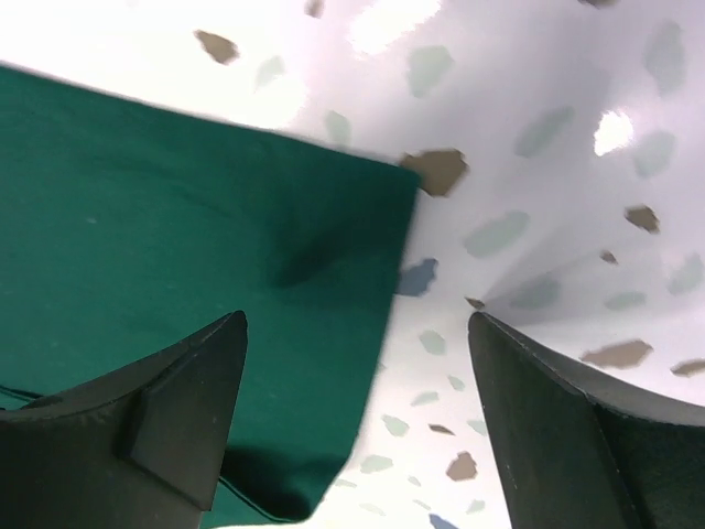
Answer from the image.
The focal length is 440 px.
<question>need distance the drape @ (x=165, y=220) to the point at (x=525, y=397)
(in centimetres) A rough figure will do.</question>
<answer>It's about 13 cm.</answer>
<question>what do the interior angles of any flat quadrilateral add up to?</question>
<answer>They add up to 360 degrees.</answer>
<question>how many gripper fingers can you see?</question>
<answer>two</answer>
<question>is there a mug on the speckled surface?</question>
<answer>No, there's no mug in view.</answer>
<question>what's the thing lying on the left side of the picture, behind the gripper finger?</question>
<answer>a dark green cloth</answer>
